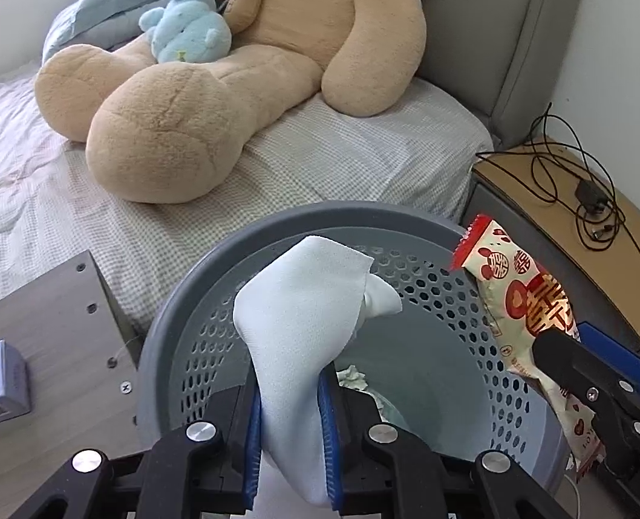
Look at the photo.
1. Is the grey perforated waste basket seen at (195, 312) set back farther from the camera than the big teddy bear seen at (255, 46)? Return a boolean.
False
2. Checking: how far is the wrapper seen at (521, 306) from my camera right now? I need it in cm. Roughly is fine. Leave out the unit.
14
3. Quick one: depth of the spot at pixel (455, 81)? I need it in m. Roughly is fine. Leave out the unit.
0.72
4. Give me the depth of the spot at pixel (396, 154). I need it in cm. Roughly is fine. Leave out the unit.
58
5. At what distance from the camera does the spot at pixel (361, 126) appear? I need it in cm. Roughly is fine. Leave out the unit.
62
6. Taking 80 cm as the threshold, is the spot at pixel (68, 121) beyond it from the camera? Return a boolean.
False
